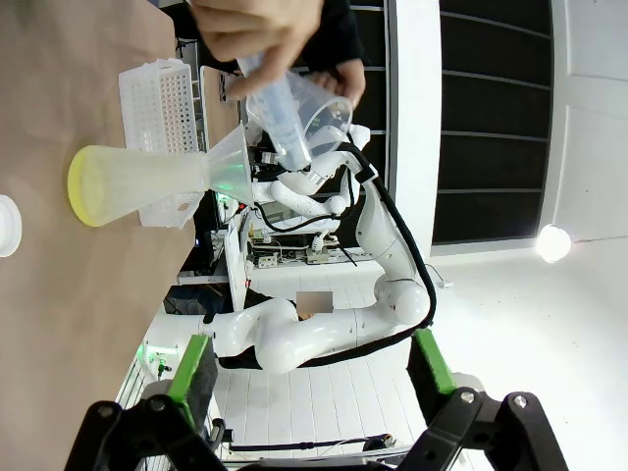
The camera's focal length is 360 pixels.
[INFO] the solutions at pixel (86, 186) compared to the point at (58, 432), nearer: point at (58, 432)
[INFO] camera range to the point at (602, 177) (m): 3.33
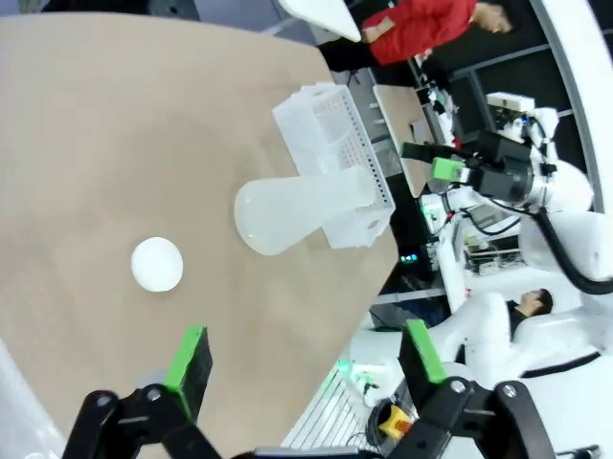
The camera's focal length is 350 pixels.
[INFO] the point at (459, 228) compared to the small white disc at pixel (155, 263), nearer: small white disc at pixel (155, 263)
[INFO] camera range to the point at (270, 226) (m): 0.44
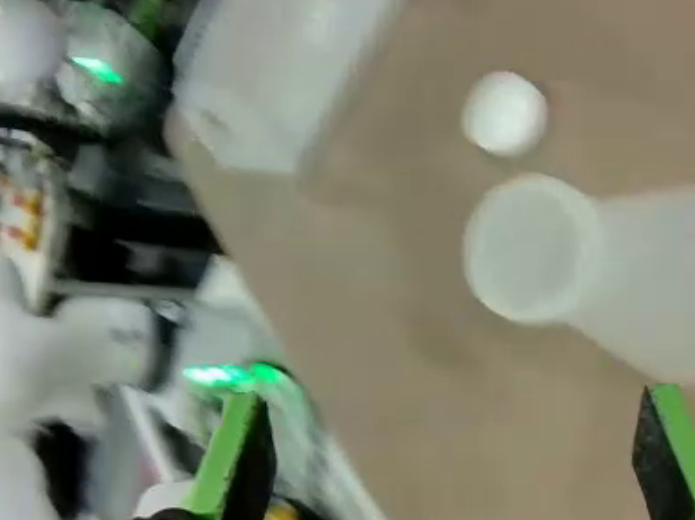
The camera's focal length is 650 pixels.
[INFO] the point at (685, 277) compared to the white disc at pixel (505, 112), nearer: point at (685, 277)
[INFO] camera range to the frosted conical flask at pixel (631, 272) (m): 0.20
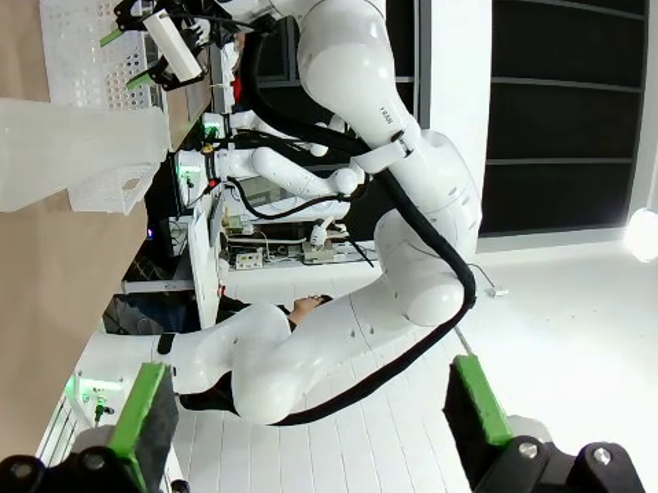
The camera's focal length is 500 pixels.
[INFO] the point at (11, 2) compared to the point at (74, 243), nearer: point at (11, 2)
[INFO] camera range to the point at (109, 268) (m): 0.69
